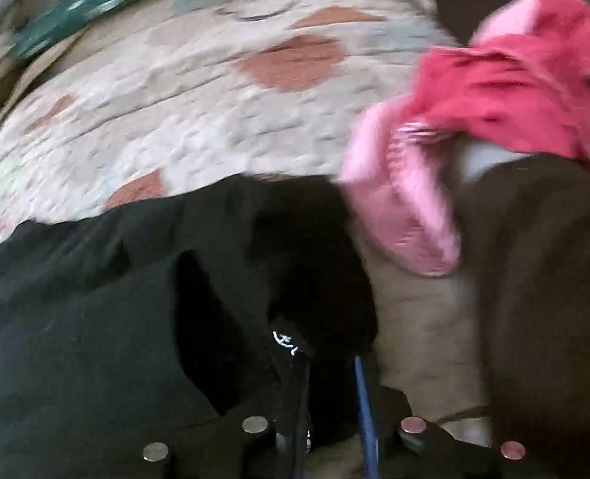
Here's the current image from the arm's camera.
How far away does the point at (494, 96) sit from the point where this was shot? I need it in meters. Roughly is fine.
Roughly 0.15 m

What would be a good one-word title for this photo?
Laundry

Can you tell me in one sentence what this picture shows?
A close view of black, pink and dark brown fabric items lying on a pale patterned surface, with the gripper's dark fingers at the bottom edge.

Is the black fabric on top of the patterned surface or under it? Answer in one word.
On

